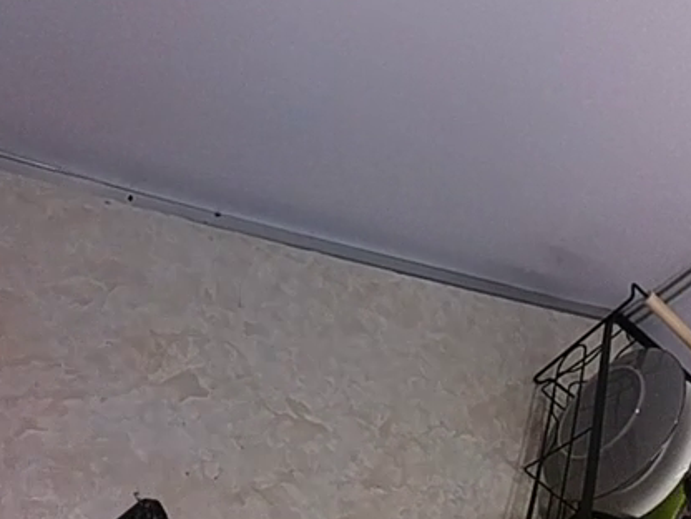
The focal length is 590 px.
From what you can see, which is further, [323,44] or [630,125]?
[630,125]

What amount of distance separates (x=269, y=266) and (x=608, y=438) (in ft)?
1.36

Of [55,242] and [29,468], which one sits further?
[55,242]

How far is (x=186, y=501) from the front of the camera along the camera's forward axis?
0.45 m

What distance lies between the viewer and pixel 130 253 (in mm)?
558

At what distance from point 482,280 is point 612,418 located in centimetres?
30.7

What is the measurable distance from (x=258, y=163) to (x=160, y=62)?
16.2cm

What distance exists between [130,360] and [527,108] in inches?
18.53

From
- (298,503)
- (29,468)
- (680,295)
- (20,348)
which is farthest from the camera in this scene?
(680,295)

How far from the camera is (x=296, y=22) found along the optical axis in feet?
1.58

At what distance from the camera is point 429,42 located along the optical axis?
0.51 meters

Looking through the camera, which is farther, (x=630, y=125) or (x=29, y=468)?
(x=630, y=125)

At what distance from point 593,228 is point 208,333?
1.827 ft

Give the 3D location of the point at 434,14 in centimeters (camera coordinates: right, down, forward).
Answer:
(7.6, -21.9, 48.9)

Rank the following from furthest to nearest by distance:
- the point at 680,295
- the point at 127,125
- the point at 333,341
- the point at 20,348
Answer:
the point at 680,295 > the point at 333,341 > the point at 127,125 > the point at 20,348

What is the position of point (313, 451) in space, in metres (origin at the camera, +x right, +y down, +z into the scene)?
(-0.033, 0.180, 0.534)

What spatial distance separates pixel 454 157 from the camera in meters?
0.64

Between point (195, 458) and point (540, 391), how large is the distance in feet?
1.58

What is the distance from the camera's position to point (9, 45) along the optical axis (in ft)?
1.48

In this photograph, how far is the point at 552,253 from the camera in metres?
0.83

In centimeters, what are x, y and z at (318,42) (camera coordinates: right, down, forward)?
(-2.7, -19.3, 50.2)

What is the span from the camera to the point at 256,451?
507 millimetres

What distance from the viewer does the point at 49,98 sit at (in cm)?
50.9
